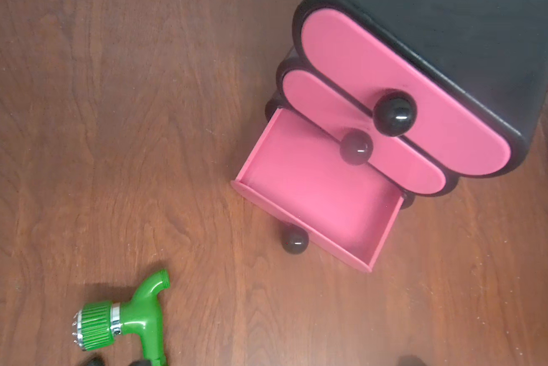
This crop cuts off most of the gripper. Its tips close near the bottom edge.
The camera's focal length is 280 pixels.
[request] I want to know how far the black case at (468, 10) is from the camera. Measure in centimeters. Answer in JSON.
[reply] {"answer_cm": 20.1}
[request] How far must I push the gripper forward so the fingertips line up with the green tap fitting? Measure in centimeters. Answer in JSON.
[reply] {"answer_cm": 11.6}
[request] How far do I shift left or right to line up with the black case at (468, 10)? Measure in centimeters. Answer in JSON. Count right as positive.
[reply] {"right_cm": 13.6}
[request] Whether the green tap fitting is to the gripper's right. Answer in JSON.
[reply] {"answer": false}
